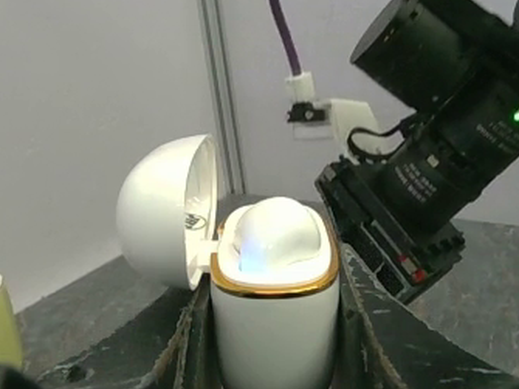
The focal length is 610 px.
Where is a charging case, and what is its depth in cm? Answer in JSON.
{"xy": [270, 259], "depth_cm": 10.1}
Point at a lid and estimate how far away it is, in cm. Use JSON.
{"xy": [166, 203], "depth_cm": 10.5}
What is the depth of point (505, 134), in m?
0.351
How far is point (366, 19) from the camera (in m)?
0.856
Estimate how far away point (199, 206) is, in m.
0.126
